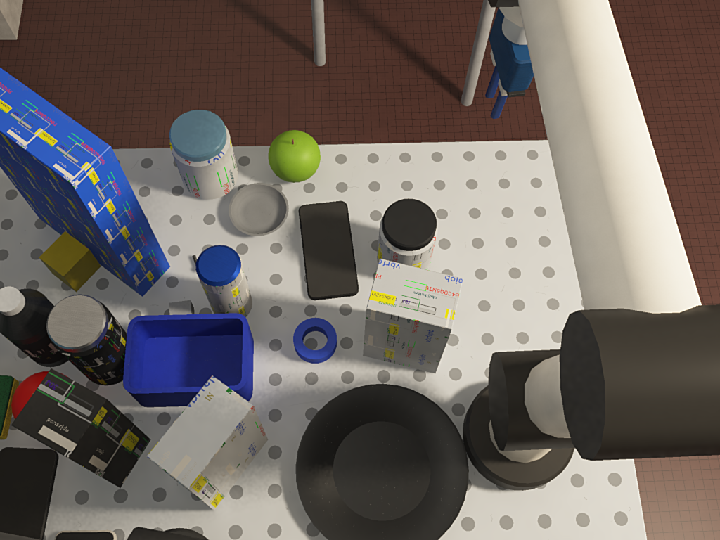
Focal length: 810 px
(1) Can you measure the jar at column 203, row 154 to the bottle at column 29, row 324?
1) 59 cm 2) 119 cm 3) 29 cm 4) 15 cm
Solution: 3
(2) Under 300 cm from the camera, the phone at column 328, row 250?
1) No 2) Yes
Solution: 2
(3) How far back from the lens is the bottle at column 29, row 324?
1) 245 cm 2) 57 cm 3) 92 cm 4) 150 cm
Solution: 3
(4) Find the distance between the jar at column 203, row 154 and the camera.
1) 102 cm 2) 160 cm
Solution: 1
